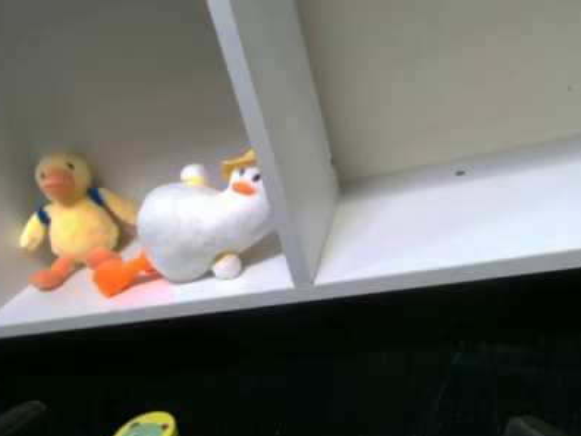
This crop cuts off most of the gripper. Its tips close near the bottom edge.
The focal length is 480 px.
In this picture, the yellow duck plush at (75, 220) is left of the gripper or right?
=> left
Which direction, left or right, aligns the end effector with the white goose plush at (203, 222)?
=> left
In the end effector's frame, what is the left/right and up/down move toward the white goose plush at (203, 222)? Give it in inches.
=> left by 2.5 inches / down by 2.5 inches
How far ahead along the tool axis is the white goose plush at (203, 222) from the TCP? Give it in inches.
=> 9.9 inches
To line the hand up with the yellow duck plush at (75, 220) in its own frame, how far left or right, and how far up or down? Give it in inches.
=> left by 8.1 inches / down by 4.1 inches
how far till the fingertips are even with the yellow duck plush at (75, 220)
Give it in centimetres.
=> 35.0 centimetres
